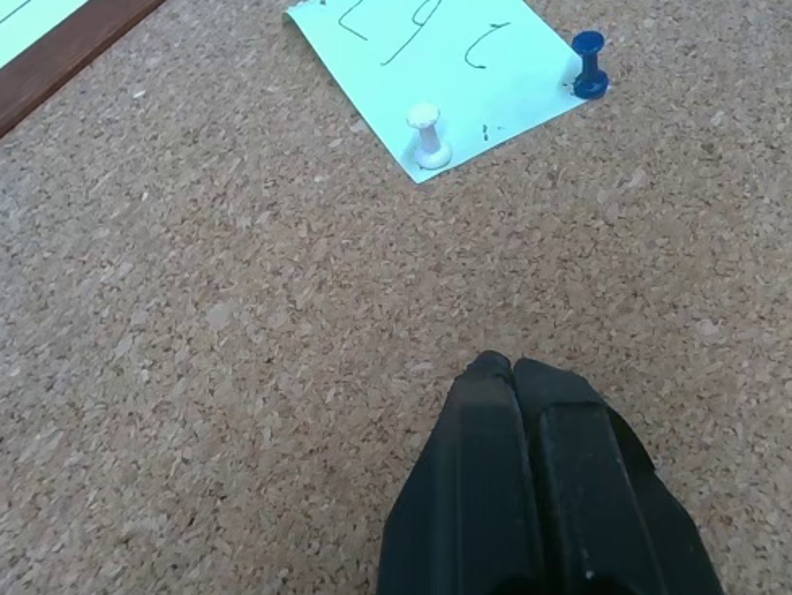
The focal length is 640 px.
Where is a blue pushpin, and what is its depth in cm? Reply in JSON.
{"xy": [588, 62], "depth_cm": 13.5}
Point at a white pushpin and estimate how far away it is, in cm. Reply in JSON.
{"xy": [426, 135], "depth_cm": 12.8}
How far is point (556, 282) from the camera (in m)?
0.117
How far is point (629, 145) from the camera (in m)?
0.133
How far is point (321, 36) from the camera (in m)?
0.159
